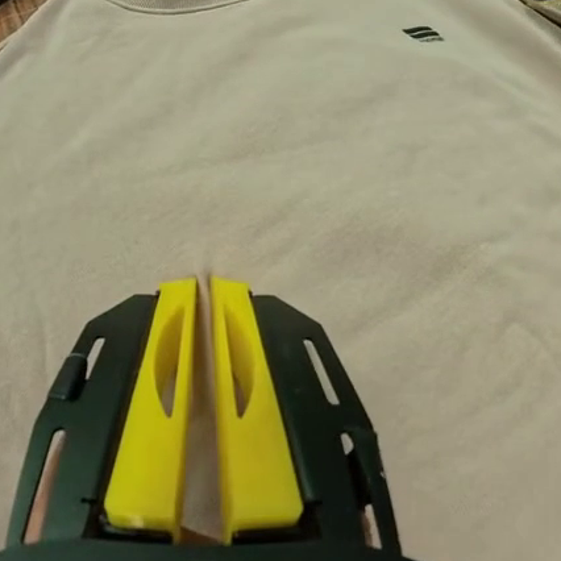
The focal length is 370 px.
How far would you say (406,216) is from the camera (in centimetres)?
20.2

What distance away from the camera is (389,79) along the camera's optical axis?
25.6 centimetres

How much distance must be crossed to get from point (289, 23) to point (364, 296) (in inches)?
10.37

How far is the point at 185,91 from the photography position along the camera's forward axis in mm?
238

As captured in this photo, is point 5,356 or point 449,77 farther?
point 449,77

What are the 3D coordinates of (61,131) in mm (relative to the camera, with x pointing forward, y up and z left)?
(214, 106, 146)

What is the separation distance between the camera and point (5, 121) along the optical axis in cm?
21.7

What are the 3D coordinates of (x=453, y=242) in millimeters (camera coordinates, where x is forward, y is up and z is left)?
(200, 21, -98)

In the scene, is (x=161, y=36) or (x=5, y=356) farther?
(x=161, y=36)

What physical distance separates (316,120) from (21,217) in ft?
0.638

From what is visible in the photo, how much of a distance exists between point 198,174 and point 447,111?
186 mm

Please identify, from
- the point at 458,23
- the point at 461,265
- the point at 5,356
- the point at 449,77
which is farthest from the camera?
the point at 458,23

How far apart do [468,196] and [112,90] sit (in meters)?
0.255

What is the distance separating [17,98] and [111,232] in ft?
0.580

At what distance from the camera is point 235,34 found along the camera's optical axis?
0.923ft

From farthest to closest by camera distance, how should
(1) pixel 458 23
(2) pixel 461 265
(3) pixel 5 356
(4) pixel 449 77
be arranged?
(1) pixel 458 23 → (4) pixel 449 77 → (2) pixel 461 265 → (3) pixel 5 356

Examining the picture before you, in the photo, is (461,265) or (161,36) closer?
(461,265)

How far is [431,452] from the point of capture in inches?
6.59

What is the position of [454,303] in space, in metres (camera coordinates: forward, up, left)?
(0.199, -0.012, -0.098)

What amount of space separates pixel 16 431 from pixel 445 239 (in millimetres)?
251

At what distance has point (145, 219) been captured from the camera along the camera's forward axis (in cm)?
19.0

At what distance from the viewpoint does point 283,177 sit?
208mm

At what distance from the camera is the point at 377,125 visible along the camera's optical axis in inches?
9.20
